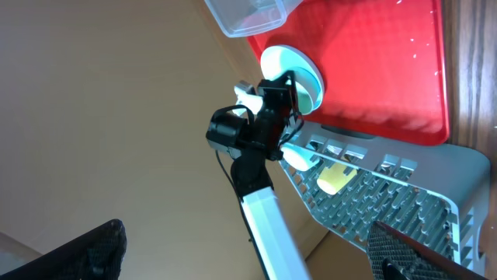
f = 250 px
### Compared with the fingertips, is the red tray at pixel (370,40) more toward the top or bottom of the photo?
The red tray at pixel (370,40) is closer to the top edge than the fingertips.

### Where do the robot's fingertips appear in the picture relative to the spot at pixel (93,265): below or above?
In the picture, the robot's fingertips are above the spot at pixel (93,265).

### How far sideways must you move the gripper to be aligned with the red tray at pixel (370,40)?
Close to 19.6 centimeters to the right.

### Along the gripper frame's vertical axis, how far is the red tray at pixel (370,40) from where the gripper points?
Offset is 4.9 centimeters up.

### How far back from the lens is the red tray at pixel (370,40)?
Approximately 40.1 centimeters.

